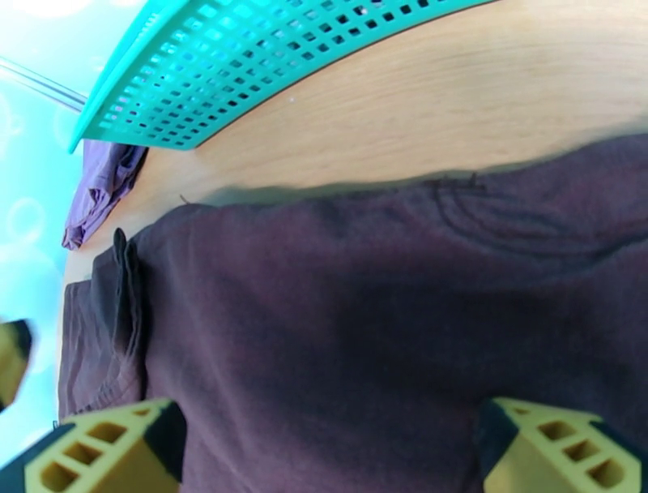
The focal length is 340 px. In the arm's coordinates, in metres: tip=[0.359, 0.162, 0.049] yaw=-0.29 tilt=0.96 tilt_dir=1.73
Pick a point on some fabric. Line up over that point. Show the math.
Fabric: pixel (329, 340)
Going straight down, the gripper lands at: (378, 414)
Offset right in the image ≈ -0.018 m
Offset up in the image ≈ 0.028 m
Image right, in the arm's axes = (cos(yaw), sin(yaw)) = (cos(-0.29), sin(-0.29)) = (0.958, -0.286)
Image up, in the arm's axes = (-sin(yaw), cos(yaw)) = (0.286, 0.958)
Move = offset right × image right + offset up × image up = -0.018 × (0.958, -0.286) + 0.028 × (0.286, 0.958) = (-0.009, 0.032) m
Target = tip + move = (0.359, 0.162) + (-0.009, 0.032) = (0.350, 0.194) m
Length of the move = √((-0.009)² + 0.032²) = 0.033 m
Lined up already (within 0.02 m)? 0.033 ≥ 0.02, so no
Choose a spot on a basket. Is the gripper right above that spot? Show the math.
Basket: pixel (192, 64)
Going straight down, the gripper lands at: (378, 414)
Offset right in the image ≈ -0.068 m
Offset up in the image ≈ 0.166 m
Image right, in the arm's axes = (cos(yaw), sin(yaw)) = (cos(-0.29), sin(-0.29)) = (0.958, -0.286)
Image up, in the arm's axes = (-sin(yaw), cos(yaw)) = (0.286, 0.958)
Move = offset right × image right + offset up × image up = -0.068 × (0.958, -0.286) + 0.166 × (0.286, 0.958) = (-0.018, 0.178) m
Target = tip + move = (0.359, 0.162) + (-0.018, 0.178) = (0.341, 0.340) m
Length of the move = √((-0.018)² + 0.178²) = 0.179 m
Lined up (within 0.02 m)? 0.179 ≥ 0.02, so no
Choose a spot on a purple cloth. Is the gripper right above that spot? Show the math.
Purple cloth: pixel (111, 165)
Going straight down, the gripper lands at: (378, 414)
Offset right in the image ≈ -0.279 m
Offset up in the image ≈ 0.211 m
Image right, in the arm's axes = (cos(yaw), sin(yaw)) = (cos(-0.29), sin(-0.29)) = (0.958, -0.286)
Image up, in the arm's axes = (-sin(yaw), cos(yaw)) = (0.286, 0.958)
Move = offset right × image right + offset up × image up = -0.279 × (0.958, -0.286) + 0.211 × (0.286, 0.958) = (-0.207, 0.282) m
Target = tip + move = (0.359, 0.162) + (-0.207, 0.282) = (0.152, 0.444) m
Length of the move = √((-0.207)² + 0.282²) = 0.350 m
Lined up (within 0.02 m)? 0.350 ≥ 0.02, so no
